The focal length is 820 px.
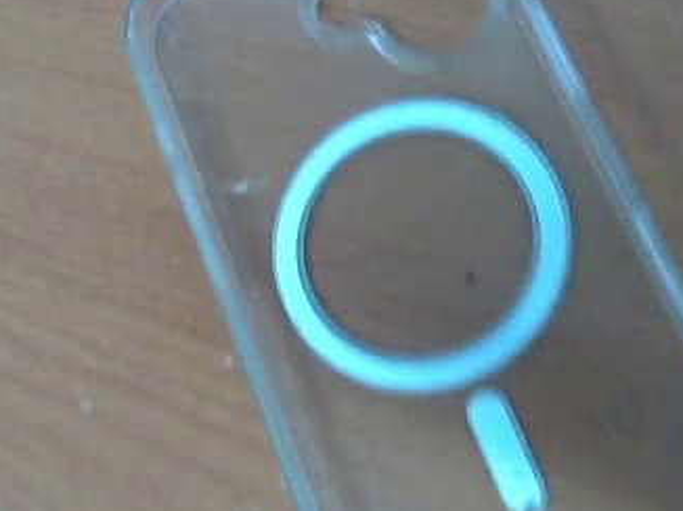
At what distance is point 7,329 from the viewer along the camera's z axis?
17.8 cm

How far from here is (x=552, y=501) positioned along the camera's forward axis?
5.70 inches

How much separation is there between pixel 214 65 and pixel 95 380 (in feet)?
0.24

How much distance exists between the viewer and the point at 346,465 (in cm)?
15.4

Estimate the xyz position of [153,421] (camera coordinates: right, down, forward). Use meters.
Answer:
(-0.039, 0.034, 0.165)

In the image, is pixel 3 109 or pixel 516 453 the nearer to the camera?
pixel 516 453

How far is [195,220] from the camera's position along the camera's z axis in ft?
0.56

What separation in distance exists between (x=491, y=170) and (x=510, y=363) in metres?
0.04

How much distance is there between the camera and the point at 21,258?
0.18 meters

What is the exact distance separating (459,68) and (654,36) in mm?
35

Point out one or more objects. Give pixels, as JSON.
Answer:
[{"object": "clear phone case", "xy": [642, 411]}]

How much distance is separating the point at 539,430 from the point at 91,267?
9.8 cm

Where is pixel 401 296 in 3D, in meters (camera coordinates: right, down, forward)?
(0.011, 0.008, 0.158)

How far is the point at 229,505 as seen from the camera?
6.23 inches

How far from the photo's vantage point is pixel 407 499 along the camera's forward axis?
151 millimetres

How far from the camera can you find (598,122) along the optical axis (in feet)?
0.51

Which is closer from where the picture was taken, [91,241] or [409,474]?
[409,474]
